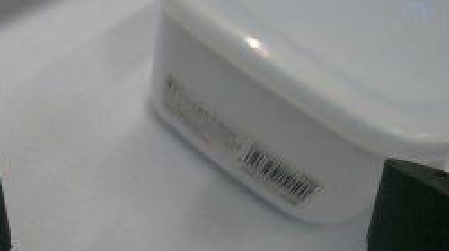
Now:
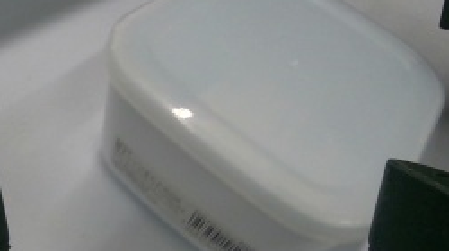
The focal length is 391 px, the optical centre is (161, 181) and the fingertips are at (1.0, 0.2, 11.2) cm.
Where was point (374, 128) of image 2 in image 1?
out of view
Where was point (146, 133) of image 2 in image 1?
[203, 64]
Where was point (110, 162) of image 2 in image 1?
[160, 106]
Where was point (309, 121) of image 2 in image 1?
[382, 42]
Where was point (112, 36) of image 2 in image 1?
out of view
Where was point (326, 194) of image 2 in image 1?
[406, 109]
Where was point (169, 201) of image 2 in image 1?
[225, 138]
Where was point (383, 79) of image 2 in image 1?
out of view
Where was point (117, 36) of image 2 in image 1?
out of view
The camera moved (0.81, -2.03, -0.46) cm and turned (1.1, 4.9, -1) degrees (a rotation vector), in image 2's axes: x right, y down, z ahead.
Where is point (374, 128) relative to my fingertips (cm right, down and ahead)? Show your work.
In image 1: out of view, so can't triangulate
Depth by eye ≈ 14.2 cm
Right of the camera = (x - centre x) × depth / focal length = (374 - 161) × 14.2 / 391 = 7.7 cm
Down from the camera = (y - centre y) × depth / focal length = (128 - 181) × 14.2 / 391 = -1.9 cm
Offset = (right, down, depth) - fingertips = (7.7, -1.9, 14.2) - (1.0, 0.2, 11.2) = (6.7, -2.1, 3.0) cm
Between the fingers? no
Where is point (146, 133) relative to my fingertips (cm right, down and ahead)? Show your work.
In image 1: (203, 64)
Lens distortion: small
Without the rotation = (203, 64) rotated by (-1.1, -4.9, 1) degrees = (171, 73)
Parallax in y = 73 - 133 = -60 px
Pixels from centre = 73 - 181 = -108 px
Depth = (focal length × move down - pixels from centre × move ahead) / parallax = (391 × (-2.03) - (-108) × (-0.46)) / (-60) = (-793.73 - 49.68) / (-60) = -843.41 / (-60) = 14.1 cm
Right of the camera = (x - centre x) × depth / focal length = (146 - 161) × 14.1 / 391 = -0.5 cm
Down from the camera = (y - centre y) × depth / focal length = (133 - 181) × 14.1 / 391 = -1.7 cm
Offset = (right, down, depth) - fingertips = (-0.5, -1.7, 14.1) - (1.0, 0.2, 11.2) = (-1.5, -1.9, 2.9) cm
Between the fingers? no
